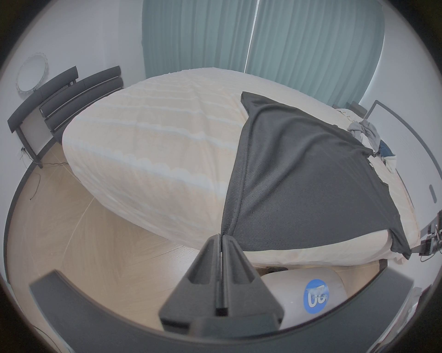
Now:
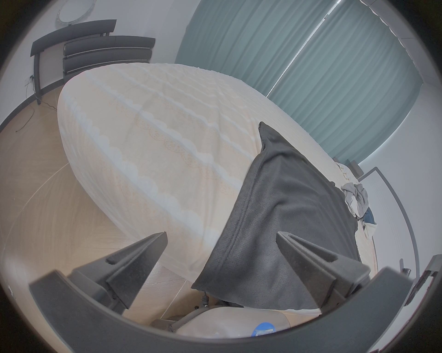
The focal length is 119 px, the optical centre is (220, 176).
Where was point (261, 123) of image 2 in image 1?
[243, 92]
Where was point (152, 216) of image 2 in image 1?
[171, 189]
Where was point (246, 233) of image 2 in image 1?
[251, 178]
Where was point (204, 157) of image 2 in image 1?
[198, 135]
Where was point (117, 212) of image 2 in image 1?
[145, 205]
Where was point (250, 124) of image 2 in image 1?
[232, 99]
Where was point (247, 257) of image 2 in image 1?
[259, 197]
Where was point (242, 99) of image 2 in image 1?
[218, 83]
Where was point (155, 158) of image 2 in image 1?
[160, 148]
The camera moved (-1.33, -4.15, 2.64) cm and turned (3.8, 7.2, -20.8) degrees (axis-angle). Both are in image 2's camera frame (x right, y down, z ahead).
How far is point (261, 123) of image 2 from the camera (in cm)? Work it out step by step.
Same point in image 1: (243, 92)
Lens distortion: too large to triangulate
Depth ≈ 33.3 cm
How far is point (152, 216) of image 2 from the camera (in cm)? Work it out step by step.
Same point in image 1: (171, 189)
Lens distortion: too large to triangulate
Depth ≈ 10.9 cm
